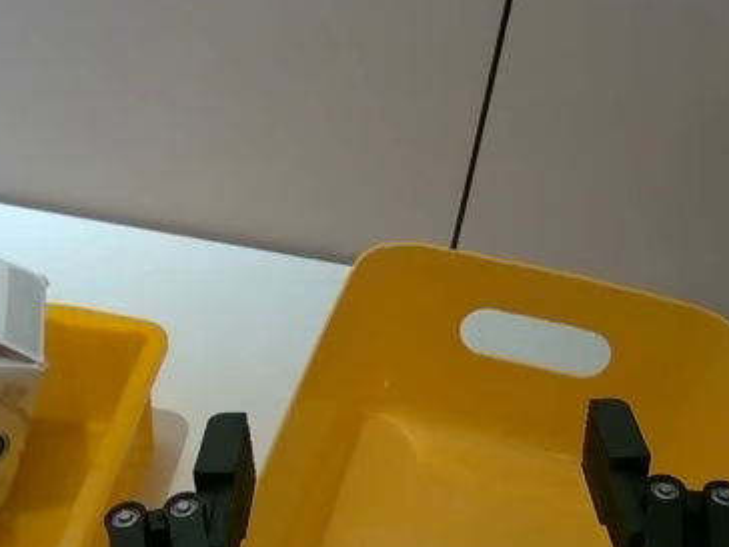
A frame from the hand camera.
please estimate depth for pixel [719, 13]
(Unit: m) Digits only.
0.435
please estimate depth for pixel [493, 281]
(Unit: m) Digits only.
0.400
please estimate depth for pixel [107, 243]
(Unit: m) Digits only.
0.559
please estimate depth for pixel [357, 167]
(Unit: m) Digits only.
0.541
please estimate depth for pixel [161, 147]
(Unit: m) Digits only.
0.554
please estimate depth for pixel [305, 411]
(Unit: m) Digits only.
0.329
